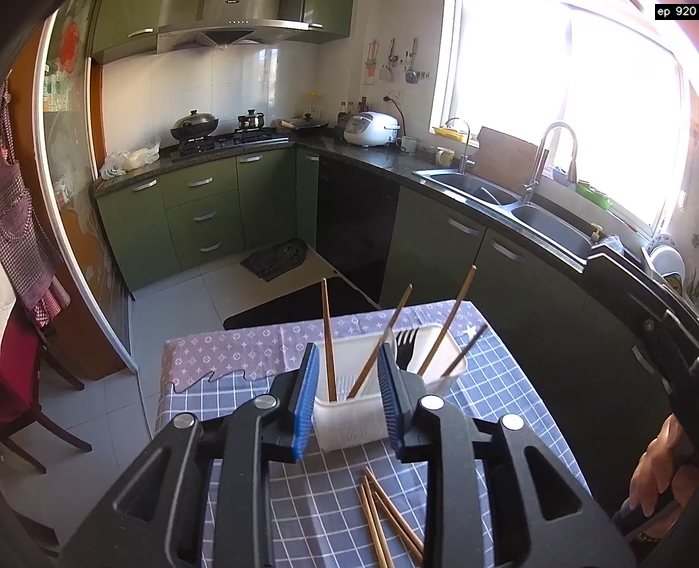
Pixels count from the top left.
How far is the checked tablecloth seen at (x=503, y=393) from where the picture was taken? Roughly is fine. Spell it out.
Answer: Fourteen inches.
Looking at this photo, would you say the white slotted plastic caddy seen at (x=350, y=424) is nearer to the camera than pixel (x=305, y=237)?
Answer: Yes.
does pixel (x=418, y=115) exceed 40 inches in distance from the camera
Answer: Yes.
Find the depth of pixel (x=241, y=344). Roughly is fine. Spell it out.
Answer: Sixteen inches.
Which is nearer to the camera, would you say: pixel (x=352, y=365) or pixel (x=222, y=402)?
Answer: Pixel (x=352, y=365).
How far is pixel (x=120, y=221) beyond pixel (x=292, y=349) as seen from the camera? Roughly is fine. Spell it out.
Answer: Twenty-six inches.
